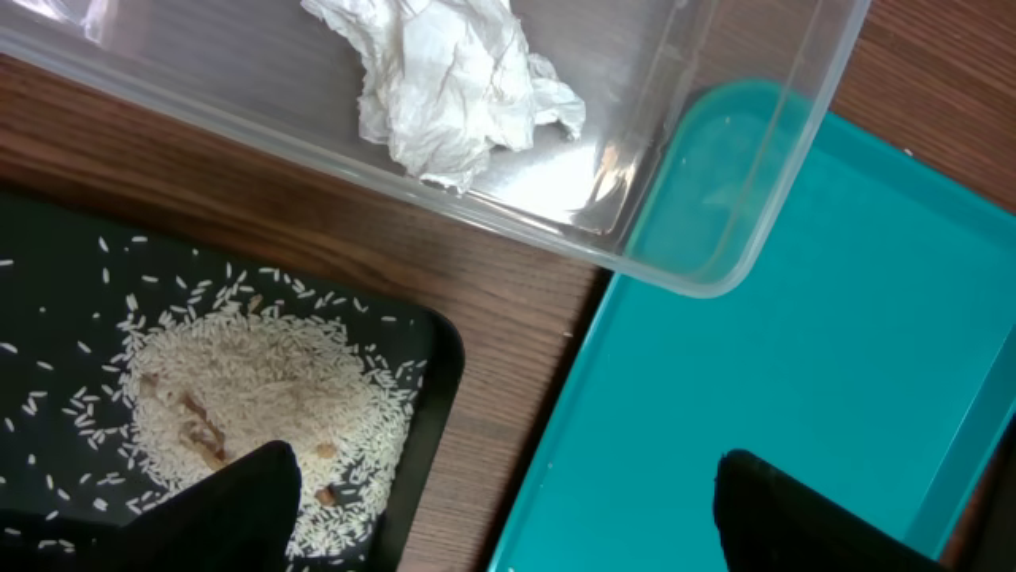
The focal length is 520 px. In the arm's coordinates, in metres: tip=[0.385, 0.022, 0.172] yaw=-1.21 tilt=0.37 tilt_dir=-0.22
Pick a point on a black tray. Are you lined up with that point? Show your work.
Black tray: pixel (51, 280)
Where the gripper would land: (436, 301)
Gap right in the picture ≈ -0.171 m
Gap up in the picture ≈ 0.015 m
Picture right, in the arm's axes = (cos(yaw), sin(yaw)) = (cos(-1.21), sin(-1.21)) = (0.353, -0.936)
Picture up, in the arm's axes = (-sin(yaw), cos(yaw)) = (0.936, 0.353)
Move = gap right · picture right + gap up · picture up = -0.171 · (0.353, -0.936) + 0.015 · (0.936, 0.353) = (-0.046, 0.165) m
Goal = tip + move = (0.385, 0.022) + (-0.046, 0.165) = (0.339, 0.187) m
Distance to move = √((-0.046)² + 0.165²) = 0.171 m
Lined up (within 0.02 m)? 0.171 ≥ 0.02, so no
